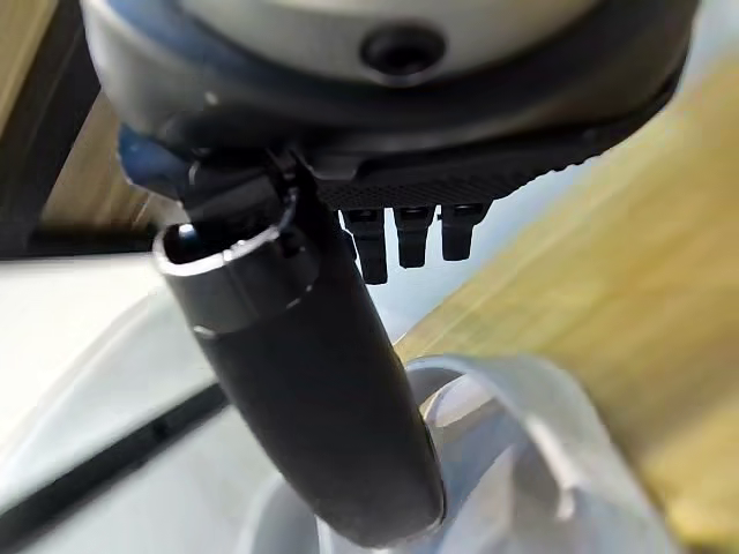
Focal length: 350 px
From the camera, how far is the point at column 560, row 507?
14.4 cm
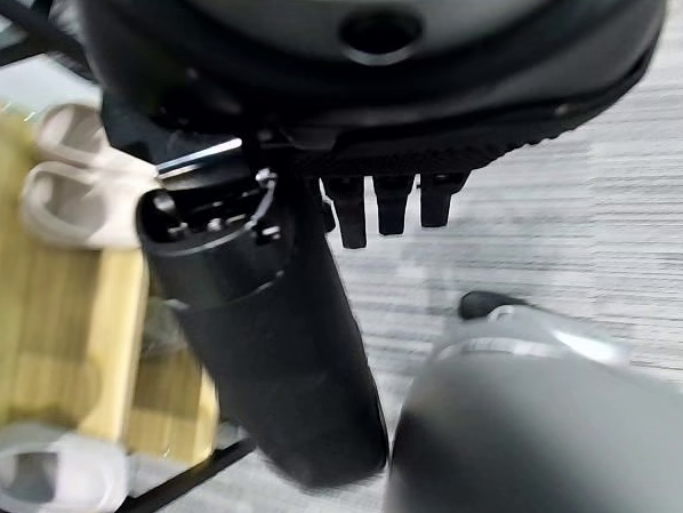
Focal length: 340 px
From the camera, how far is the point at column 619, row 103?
54.9 cm
